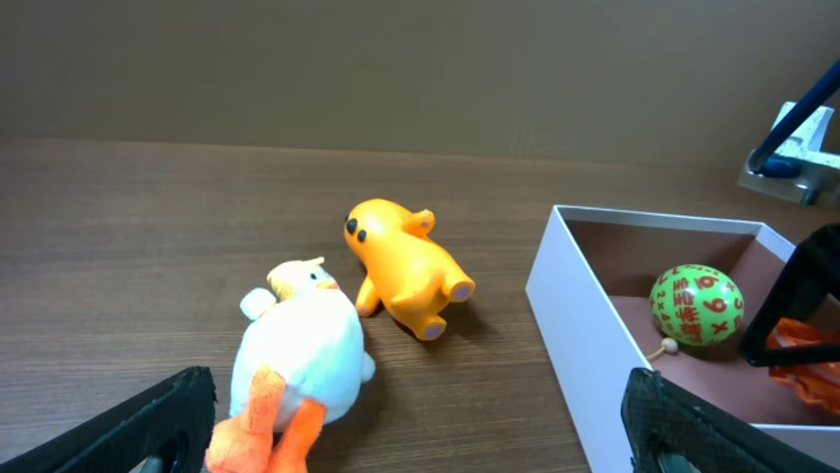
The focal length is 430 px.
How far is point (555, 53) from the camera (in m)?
0.57
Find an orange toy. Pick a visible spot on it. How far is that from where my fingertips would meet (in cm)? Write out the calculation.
Where the fingertips would meet: pixel (416, 388), depth ≈ 9.5 cm
Orange toy: pixel (415, 280), depth ≈ 30.6 cm
Ahead = object depth - fingertip depth = 30.6 - 9.5 = 21.1 cm
Right of the fingertips ≈ -0.3 cm
Down from the fingertips ≈ -0.3 cm
Straight-line distance = √(ahead² + right² + down²) = √(21.1² + (-0.3)² + (-0.3)²) = 21.1 cm
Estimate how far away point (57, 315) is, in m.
0.31
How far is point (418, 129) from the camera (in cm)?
60.6
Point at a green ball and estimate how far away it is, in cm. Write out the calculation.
Pixel: (696, 294)
Edge pixels: (696, 264), (696, 344)
Span in the image = 344 - 264 = 80 px
Physical span ≈ 6.3 cm
Distance = focal length · physical span / span in the image = 430 · 6.3 / 80 = 33.9 cm
